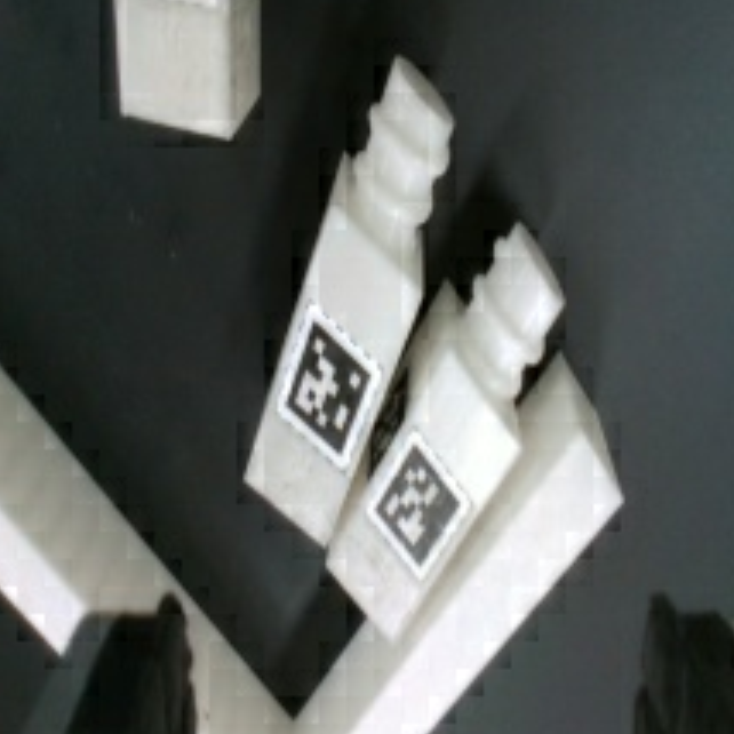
**Question:** What distance separates the point at (457, 330) from the point at (464, 138) in cm? A rough figure will do.
**Answer:** The point at (464, 138) lies at a distance from the point at (457, 330) of about 4cm.

**Question:** What's the z-distance of the point at (457, 330) from the camera in cm? A rough figure will do.
**Answer:** From where the picture was taken, the point at (457, 330) is about 17cm away.

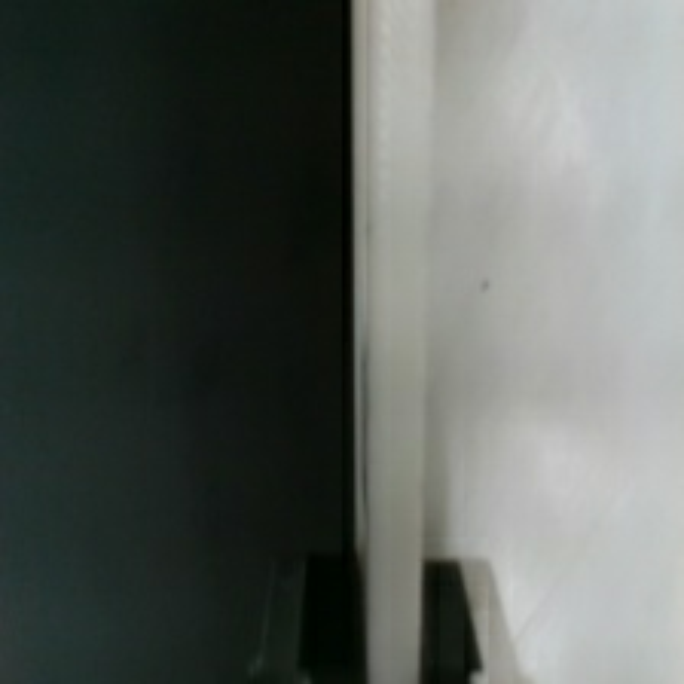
**Question:** What distance separates the point at (212, 563) from the point at (218, 190) in cm? A rough figure will do.
**Answer:** The point at (218, 190) lies at a distance from the point at (212, 563) of about 6cm.

**Question:** What's the z-distance of the point at (96, 508) from the camera in cm? A rough figure will do.
**Answer:** From where the picture was taken, the point at (96, 508) is about 14cm away.

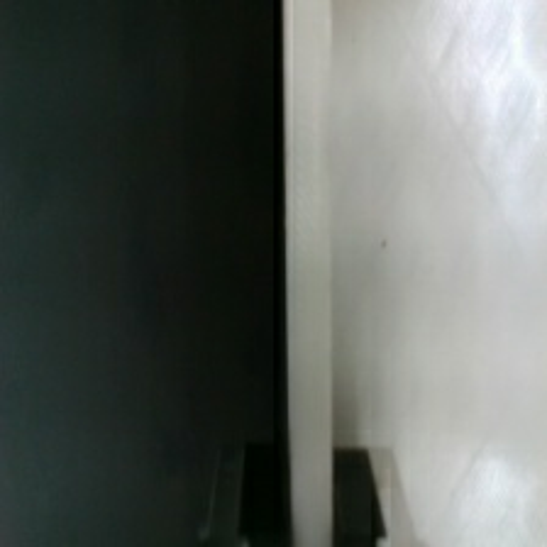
**Question:** What distance separates the point at (218, 335) from the point at (382, 323) in cm? A rough figure will do.
**Answer:** The point at (382, 323) lies at a distance from the point at (218, 335) of about 4cm.

**Question:** What's the z-distance of the point at (35, 177) from the camera in cm? A rough figure will do.
**Answer:** From where the picture was taken, the point at (35, 177) is about 10cm away.

